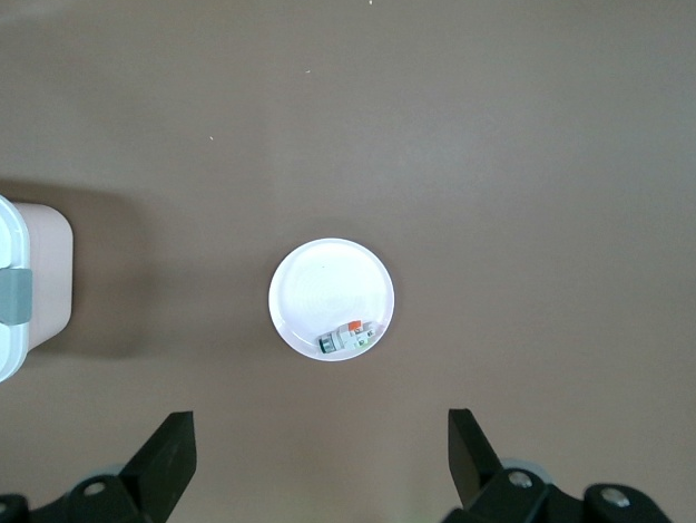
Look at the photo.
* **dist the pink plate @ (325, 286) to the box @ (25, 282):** 37.1cm
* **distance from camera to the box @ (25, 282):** 49.0cm
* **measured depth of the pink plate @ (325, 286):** 64.6cm
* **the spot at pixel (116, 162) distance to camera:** 62.3cm
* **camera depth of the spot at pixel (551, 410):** 68.1cm
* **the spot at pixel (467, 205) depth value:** 63.7cm
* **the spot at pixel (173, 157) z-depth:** 62.3cm
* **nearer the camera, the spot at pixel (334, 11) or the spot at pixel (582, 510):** the spot at pixel (582, 510)
